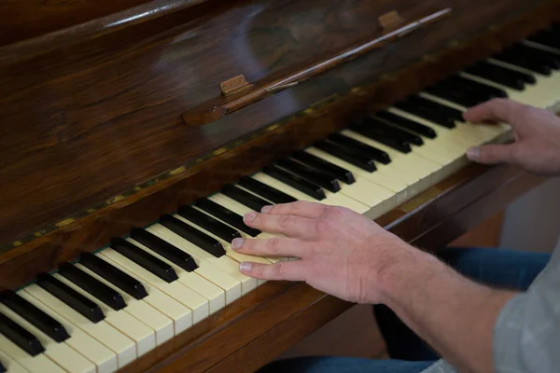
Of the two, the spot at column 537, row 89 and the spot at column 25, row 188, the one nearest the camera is the spot at column 25, row 188.
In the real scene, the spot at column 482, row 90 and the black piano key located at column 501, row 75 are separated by 0.06 m, point to point.
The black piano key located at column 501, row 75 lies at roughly 1.52 m from the camera.
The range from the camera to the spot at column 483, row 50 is 1.56 m.
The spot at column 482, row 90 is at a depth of 1.48 m.
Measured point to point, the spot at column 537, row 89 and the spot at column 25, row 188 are 0.69 m apart.
